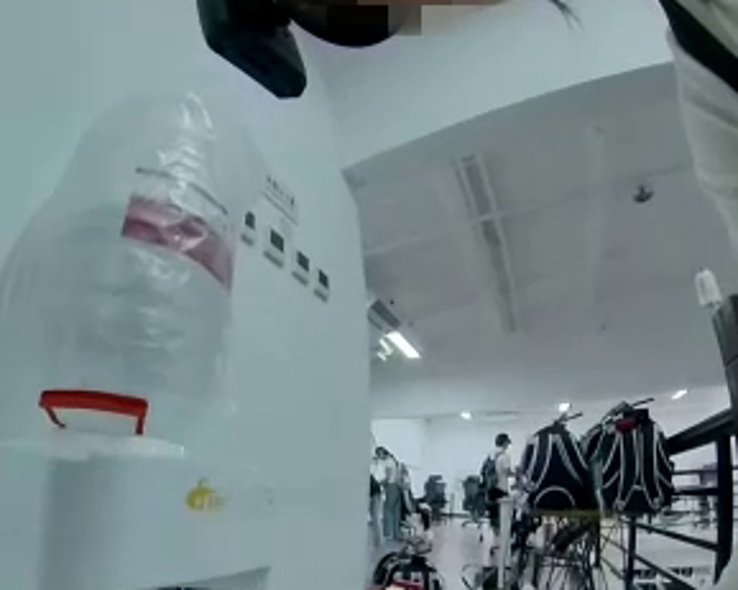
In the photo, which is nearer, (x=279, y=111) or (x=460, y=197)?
(x=279, y=111)

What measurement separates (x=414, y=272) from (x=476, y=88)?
3.830m

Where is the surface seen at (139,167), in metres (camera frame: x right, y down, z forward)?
(-0.234, -0.154, 0.375)

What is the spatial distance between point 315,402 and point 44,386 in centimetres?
86.9

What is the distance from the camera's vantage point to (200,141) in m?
0.457

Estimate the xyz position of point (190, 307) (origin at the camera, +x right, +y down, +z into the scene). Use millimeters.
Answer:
(-183, 8, 379)

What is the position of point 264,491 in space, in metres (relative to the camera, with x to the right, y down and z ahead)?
(-0.100, 0.209, 0.368)

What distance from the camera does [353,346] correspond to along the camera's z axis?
1.470m

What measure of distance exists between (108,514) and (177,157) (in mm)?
392

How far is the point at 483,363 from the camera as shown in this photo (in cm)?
710.9

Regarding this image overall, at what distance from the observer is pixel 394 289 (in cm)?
596.5

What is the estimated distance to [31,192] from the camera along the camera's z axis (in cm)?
42.9

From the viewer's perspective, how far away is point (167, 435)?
0.361 m

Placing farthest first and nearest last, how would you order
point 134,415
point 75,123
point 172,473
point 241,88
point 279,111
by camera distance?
point 279,111 → point 241,88 → point 75,123 → point 134,415 → point 172,473

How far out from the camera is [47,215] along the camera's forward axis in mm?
346

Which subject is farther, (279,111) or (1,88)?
(279,111)

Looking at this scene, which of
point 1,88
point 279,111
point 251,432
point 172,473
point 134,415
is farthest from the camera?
point 279,111

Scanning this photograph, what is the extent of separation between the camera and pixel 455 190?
428.5cm

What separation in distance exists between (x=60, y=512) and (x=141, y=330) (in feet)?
0.655

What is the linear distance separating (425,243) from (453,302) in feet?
5.504

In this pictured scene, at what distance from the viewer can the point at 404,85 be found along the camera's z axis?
1.995m

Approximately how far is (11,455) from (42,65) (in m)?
0.688

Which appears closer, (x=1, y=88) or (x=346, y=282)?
(x=1, y=88)
